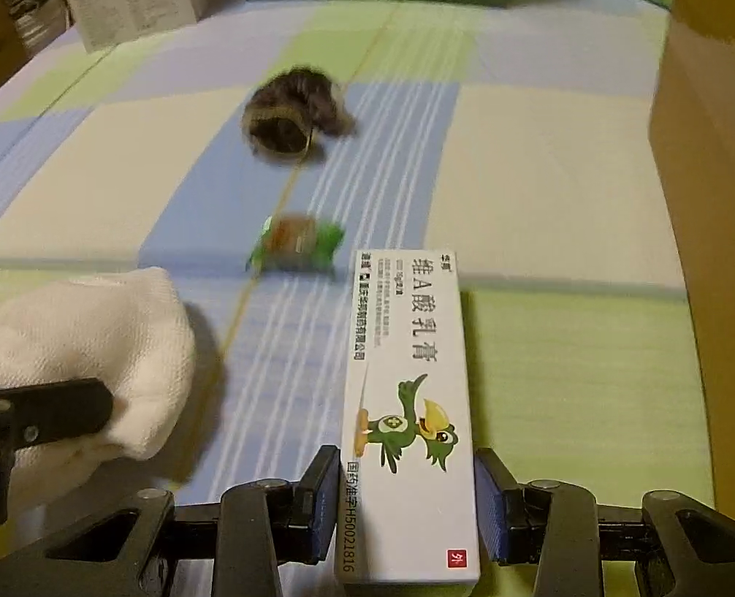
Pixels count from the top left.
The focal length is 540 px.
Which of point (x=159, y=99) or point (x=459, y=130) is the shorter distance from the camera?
point (x=459, y=130)
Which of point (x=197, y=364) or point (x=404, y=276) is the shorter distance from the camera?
point (x=404, y=276)
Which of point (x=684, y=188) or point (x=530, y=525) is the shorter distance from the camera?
point (x=530, y=525)
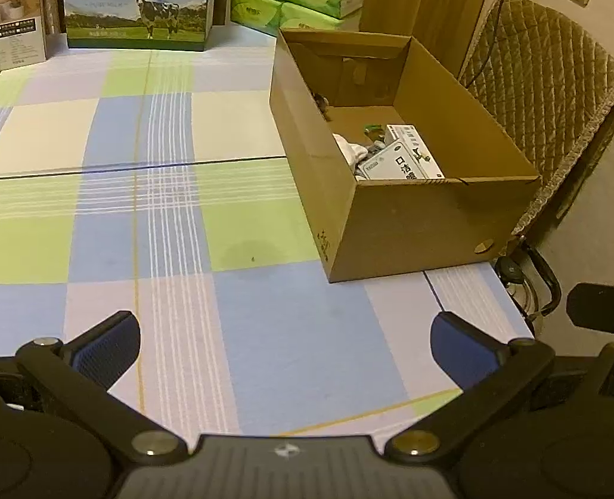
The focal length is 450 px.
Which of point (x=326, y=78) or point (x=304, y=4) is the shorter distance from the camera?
point (x=326, y=78)
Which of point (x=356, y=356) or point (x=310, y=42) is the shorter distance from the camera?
point (x=356, y=356)
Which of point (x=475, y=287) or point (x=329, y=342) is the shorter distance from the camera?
point (x=329, y=342)
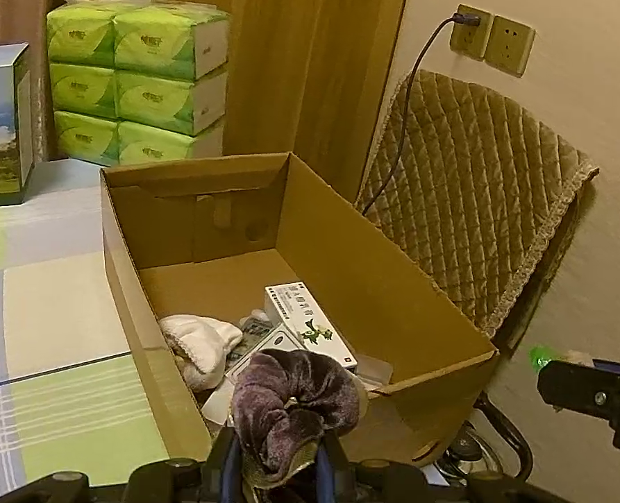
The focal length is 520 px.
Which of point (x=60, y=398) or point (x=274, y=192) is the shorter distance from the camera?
point (x=60, y=398)
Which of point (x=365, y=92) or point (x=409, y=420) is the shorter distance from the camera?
point (x=409, y=420)
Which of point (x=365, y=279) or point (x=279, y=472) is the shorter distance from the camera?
point (x=279, y=472)
